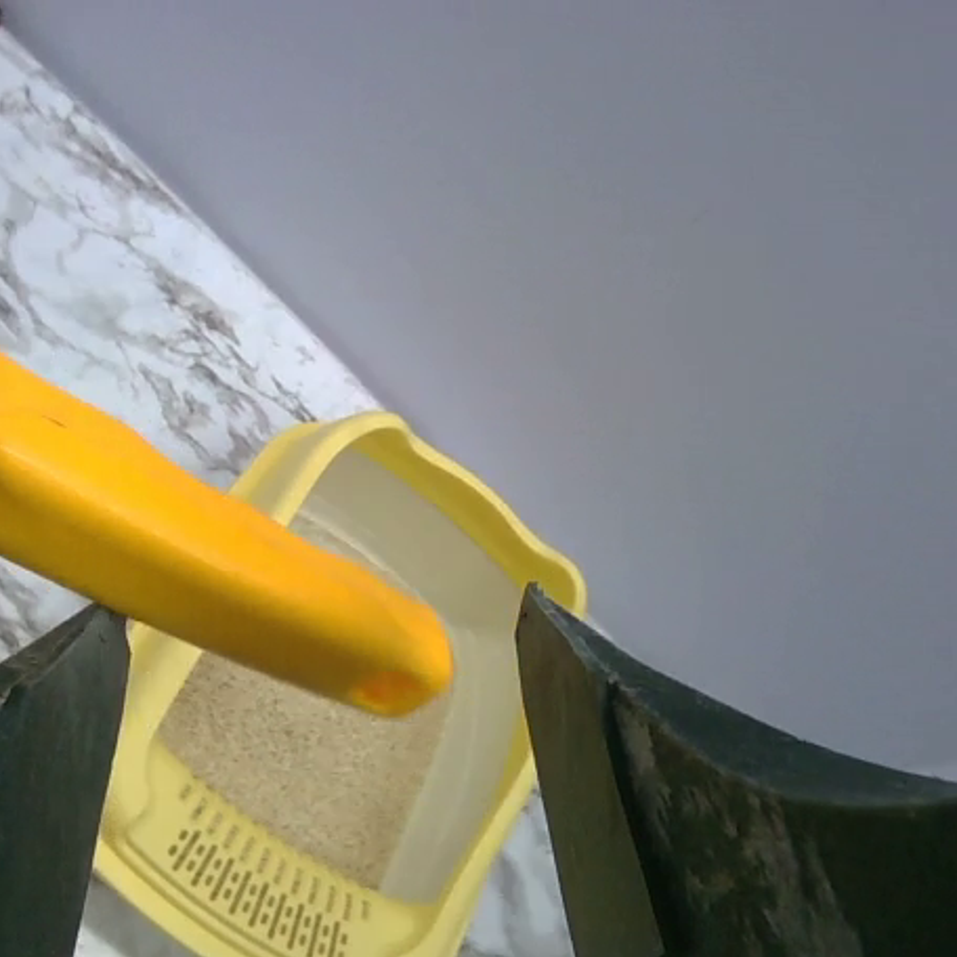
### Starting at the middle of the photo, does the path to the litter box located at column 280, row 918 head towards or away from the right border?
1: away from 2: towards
1

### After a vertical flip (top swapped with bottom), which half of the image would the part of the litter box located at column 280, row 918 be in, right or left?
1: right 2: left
2

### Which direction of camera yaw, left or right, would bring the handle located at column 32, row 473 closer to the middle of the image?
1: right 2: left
2

